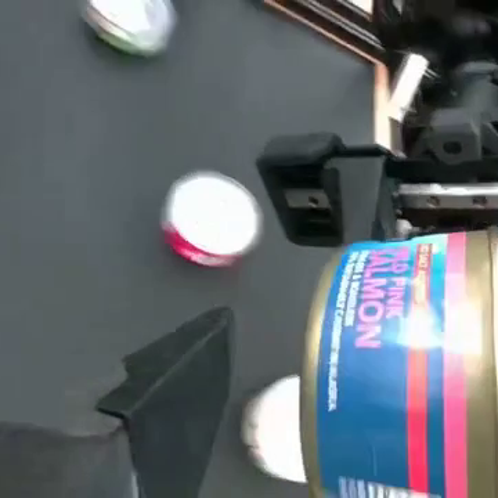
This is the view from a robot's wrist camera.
[request] Relative to the gripper, is the pink-banded tin seen at (x=212, y=216) on the left? Return a boolean.
[reply] True
[request] How far forward of the tool tip is the pink-banded tin seen at (x=212, y=216), along the tool axis? Roughly is fine. Reply in plain English.
[reply] The remaining forward travel before the fingers are even with the pink-banded tin seen at (x=212, y=216) is 31cm.
